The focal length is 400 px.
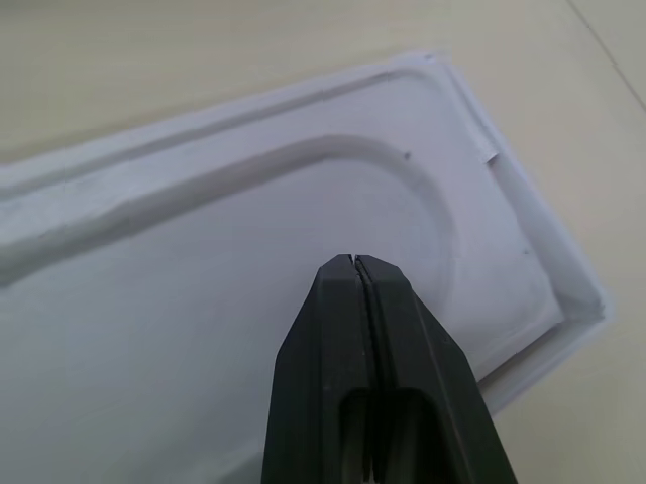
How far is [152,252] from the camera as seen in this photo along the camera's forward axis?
89mm

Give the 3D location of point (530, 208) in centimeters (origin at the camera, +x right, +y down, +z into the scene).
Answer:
(6.5, -1.0, 12.1)

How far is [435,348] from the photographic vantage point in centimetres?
6.5

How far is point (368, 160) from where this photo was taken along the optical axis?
115mm

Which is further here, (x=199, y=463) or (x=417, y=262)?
(x=417, y=262)

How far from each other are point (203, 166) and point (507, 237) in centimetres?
8.9

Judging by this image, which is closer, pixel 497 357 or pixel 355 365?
pixel 355 365

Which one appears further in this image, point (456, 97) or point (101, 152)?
point (456, 97)

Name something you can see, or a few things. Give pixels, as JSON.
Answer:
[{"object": "flat white insert", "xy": [202, 263]}]

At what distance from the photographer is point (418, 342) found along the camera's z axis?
65 mm

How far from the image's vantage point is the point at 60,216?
83 mm

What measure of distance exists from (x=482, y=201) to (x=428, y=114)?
0.104 feet

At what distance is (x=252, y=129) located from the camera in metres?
0.103

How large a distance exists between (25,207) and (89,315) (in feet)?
0.084

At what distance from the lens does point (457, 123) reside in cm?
12.7

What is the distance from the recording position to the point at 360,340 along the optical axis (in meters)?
0.064

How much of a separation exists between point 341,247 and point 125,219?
0.168ft

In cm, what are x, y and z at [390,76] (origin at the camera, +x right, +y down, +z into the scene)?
(2.2, -5.1, 12.2)
